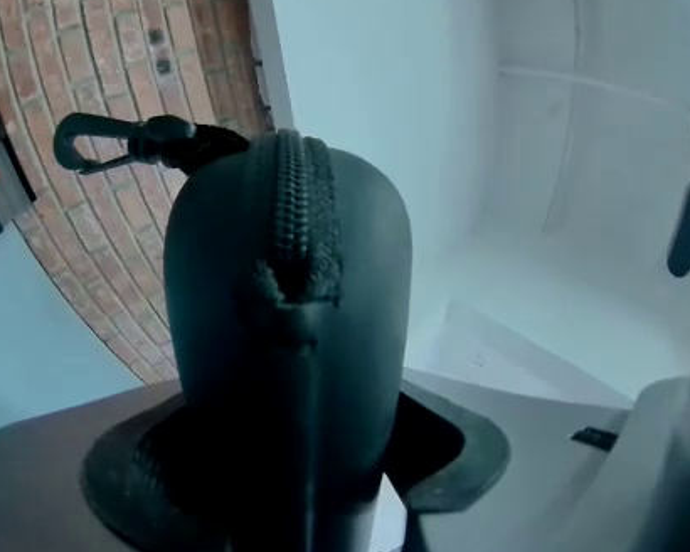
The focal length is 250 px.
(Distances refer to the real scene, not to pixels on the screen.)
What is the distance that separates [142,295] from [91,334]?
0.183 m

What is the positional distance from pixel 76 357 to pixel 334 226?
75.0 centimetres

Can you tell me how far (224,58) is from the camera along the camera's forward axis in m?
0.427

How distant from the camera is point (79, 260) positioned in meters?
0.397

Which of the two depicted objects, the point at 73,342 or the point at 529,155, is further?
the point at 529,155

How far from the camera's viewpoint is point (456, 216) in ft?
4.947

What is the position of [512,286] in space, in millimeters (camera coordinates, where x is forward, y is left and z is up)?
(1329, -930, -78)

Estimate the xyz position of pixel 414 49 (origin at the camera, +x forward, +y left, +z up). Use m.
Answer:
(0.663, -0.270, 0.751)

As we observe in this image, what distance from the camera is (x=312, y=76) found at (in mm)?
486

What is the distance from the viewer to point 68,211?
1.112ft

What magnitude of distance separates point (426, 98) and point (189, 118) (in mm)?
841

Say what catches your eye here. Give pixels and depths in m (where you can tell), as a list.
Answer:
- glasses case [290,320]
- carabiner clip [101,143]: 0.336 m
- zip [300,211]: 0.055 m

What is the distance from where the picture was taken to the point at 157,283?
0.572 m

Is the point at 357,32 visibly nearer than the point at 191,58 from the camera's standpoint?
No

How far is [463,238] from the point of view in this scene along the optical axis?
68.21 inches

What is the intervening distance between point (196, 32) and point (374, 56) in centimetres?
48.6

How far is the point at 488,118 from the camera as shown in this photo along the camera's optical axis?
1.337 m

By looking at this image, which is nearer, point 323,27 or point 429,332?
point 323,27
